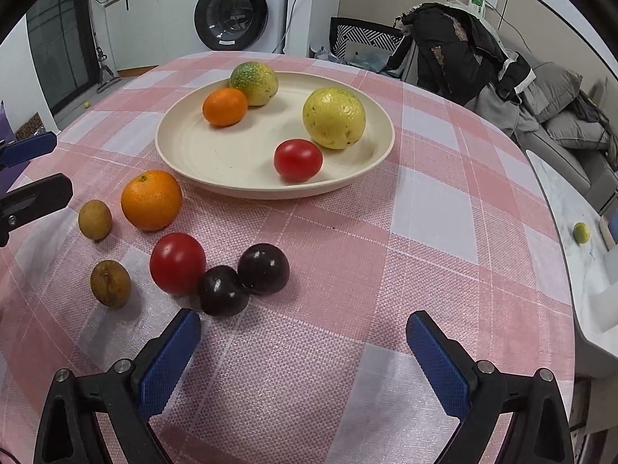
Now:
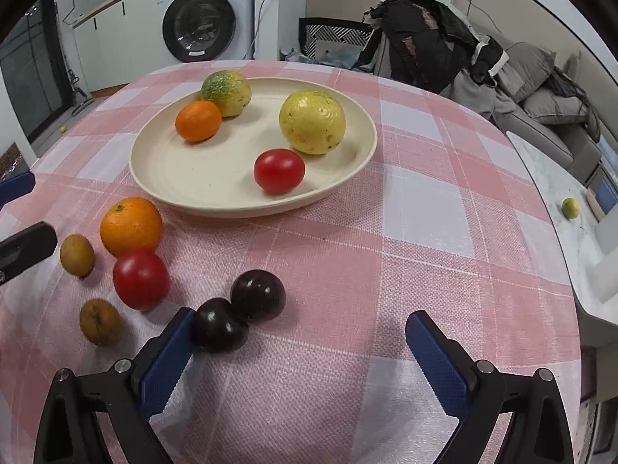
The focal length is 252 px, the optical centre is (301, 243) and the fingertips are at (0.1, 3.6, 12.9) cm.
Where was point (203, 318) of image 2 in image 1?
[209, 283]
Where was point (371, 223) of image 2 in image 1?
[380, 218]
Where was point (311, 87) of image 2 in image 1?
[335, 85]
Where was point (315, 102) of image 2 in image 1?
[338, 99]
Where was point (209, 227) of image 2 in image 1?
[226, 205]
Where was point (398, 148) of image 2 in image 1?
[414, 151]
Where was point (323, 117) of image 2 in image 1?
[344, 114]
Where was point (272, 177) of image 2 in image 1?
[291, 165]
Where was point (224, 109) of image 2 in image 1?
[251, 98]
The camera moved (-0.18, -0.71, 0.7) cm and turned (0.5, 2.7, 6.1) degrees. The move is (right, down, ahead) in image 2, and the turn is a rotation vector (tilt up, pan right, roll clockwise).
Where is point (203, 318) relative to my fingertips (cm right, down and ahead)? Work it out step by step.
Same point in image 1: (209, 283)
Lens distortion: too large to triangulate
Estimated depth ≈ 9.3 cm
Right of the camera ≈ -4.0 cm
Down from the camera ≈ 3.1 cm
Offset = (right, down, depth) - fingertips = (-4.0, 3.1, 9.3) - (0.1, 3.6, 12.9) = (-4.1, -0.5, -3.6) cm
Between the fingers? maybe
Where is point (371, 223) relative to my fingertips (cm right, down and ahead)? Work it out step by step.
Same point in image 1: (380, 218)
Lens distortion: small
With the camera's turn undone = (380, 218) rotated by (-0.5, -2.7, -6.1) degrees = (364, 213)
Shift in y = 213 - 223 = -10 px
Pixels from centre = 213 - 243 = -30 px
Depth = (focal length * move down - pixels from centre * move ahead) / shift = (252 * (-0.71) - (-30) * 0.7) / (-10) = (-178.92 - (-21)) / (-10) = -157.92 / (-10) = 15.8 cm
Right of the camera = (x - centre x) * depth / focal length = (371 - 301) * 15.8 / 252 = 4.4 cm
Down from the camera = (y - centre y) * depth / focal length = (223 - 243) * 15.8 / 252 = -1.3 cm
Offset = (right, down, depth) - fingertips = (4.4, -1.3, 15.8) - (0.1, 3.6, 12.9) = (4.3, -4.9, 2.9) cm
Between the fingers? no
